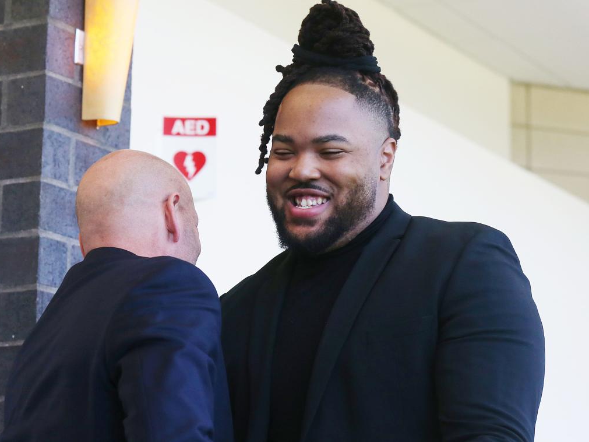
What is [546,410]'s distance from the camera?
11.9 metres

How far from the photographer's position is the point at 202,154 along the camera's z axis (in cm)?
844

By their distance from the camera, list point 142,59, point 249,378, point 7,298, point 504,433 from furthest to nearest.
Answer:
point 142,59
point 7,298
point 249,378
point 504,433

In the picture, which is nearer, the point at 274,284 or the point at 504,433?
the point at 504,433

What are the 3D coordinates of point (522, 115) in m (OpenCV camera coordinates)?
(1.86, -0.86, 16.33)

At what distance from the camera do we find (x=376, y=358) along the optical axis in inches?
121

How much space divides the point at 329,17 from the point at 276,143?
24 cm

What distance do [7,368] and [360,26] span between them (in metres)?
1.58

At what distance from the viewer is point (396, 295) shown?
10.4 feet

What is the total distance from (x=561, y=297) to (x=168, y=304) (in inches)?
378

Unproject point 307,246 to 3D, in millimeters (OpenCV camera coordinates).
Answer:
(22, 44, 3395)

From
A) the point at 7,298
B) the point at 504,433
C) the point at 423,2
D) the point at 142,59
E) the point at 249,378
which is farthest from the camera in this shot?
the point at 423,2

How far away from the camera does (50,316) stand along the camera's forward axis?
3.25 metres

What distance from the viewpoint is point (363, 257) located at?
3.33 meters

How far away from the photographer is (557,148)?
55.0 feet

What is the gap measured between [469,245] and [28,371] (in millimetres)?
720

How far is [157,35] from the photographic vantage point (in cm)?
829

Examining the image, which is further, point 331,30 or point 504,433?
point 331,30

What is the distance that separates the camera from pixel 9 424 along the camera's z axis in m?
3.17

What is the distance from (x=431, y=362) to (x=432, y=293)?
12 centimetres

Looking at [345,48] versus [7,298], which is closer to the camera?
[345,48]

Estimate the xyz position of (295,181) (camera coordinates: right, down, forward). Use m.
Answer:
(0.00, -0.07, 3.36)

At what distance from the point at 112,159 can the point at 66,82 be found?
148 cm
